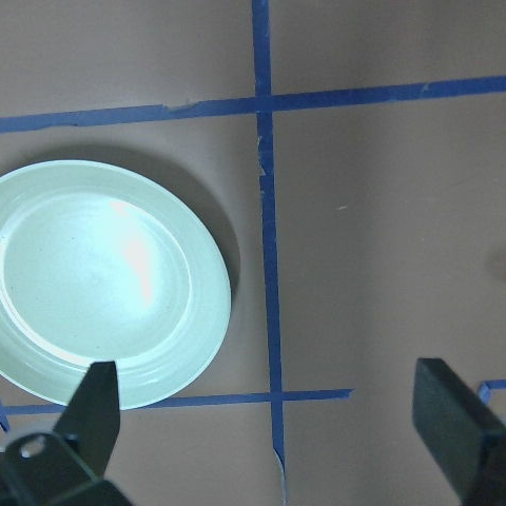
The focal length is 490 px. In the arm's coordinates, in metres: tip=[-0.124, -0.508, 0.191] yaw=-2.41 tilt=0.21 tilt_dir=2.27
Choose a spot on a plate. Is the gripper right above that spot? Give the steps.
Plate: pixel (79, 266)
Where the gripper would land: (253, 195)
Error right in the image ≈ -0.124 m
Error up in the image ≈ -0.050 m
Image right, in the arm's axes = (cos(yaw), sin(yaw)) = (cos(-2.41), sin(-2.41)) = (-0.744, -0.668)
Image up, in the arm's axes = (-sin(yaw), cos(yaw)) = (0.668, -0.744)
Move = error right × image right + error up × image up = -0.124 × (-0.744, -0.668) + (-0.050) × (0.668, -0.744) = (0.059, 0.120) m
New position = tip + move = (-0.124, -0.508) + (0.059, 0.120) = (-0.065, -0.388) m
Distance to move = √(0.059² + 0.120²) = 0.134 m
Lined up (within 0.02 m)? 0.134 ≥ 0.02, so no
